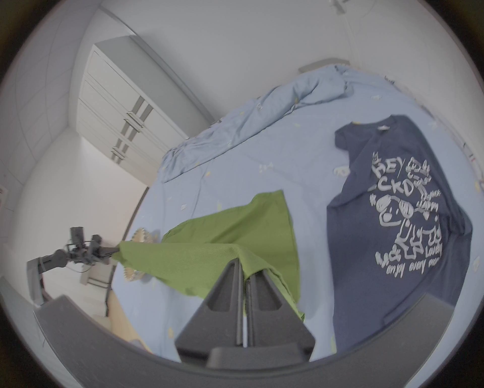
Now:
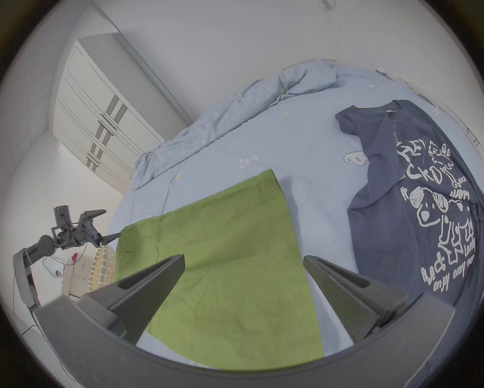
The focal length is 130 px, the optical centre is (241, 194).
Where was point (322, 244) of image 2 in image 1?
[307, 226]
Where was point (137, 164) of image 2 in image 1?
[164, 159]
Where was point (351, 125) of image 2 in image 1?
[343, 142]
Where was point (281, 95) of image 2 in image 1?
[295, 105]
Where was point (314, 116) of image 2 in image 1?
[319, 130]
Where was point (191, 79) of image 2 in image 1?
[211, 79]
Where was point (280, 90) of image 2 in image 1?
[295, 100]
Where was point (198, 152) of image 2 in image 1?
[224, 154]
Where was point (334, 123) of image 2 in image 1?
[332, 139]
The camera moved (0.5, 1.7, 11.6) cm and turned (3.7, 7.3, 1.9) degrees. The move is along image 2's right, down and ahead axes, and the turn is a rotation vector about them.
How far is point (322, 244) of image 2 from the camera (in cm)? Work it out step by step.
Match in image 1: (307, 226)
Lens distortion: too large to triangulate
Depth ≈ 14.2 cm
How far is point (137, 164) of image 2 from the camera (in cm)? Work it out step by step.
Match in image 1: (164, 159)
Lens distortion: too large to triangulate
Depth ≈ 88.5 cm
